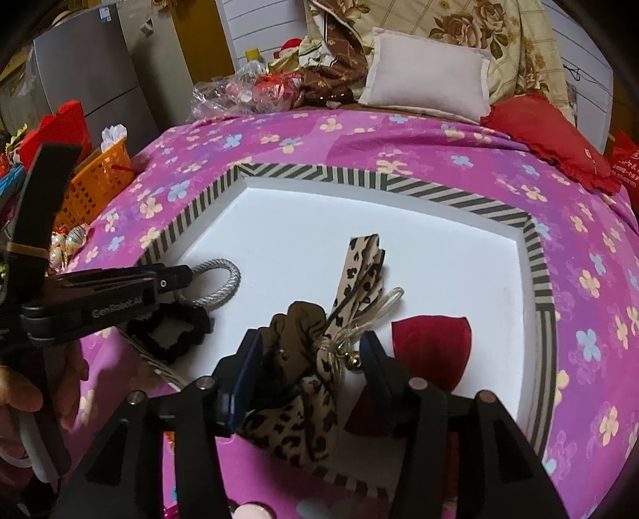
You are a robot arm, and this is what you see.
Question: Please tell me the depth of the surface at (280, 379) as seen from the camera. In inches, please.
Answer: 4.3 inches.

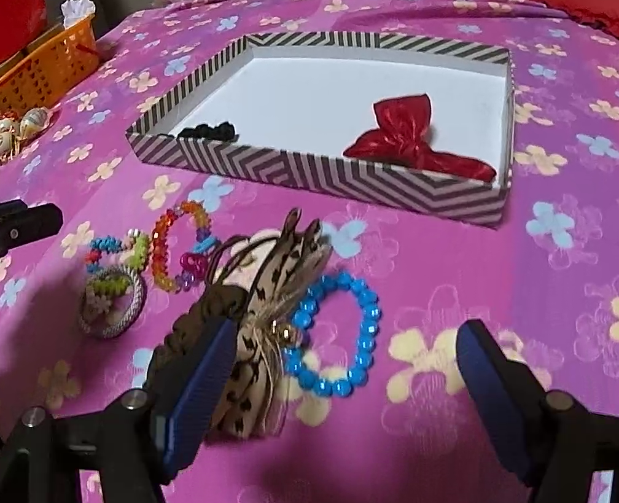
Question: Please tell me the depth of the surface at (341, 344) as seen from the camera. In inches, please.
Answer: 7.6 inches.

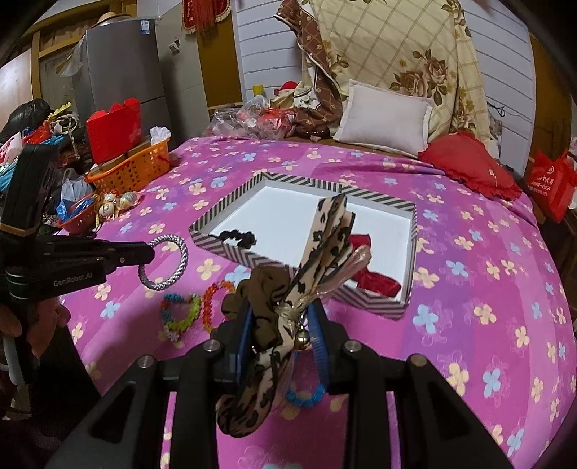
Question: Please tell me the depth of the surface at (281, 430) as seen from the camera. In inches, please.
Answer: 5.9 inches.

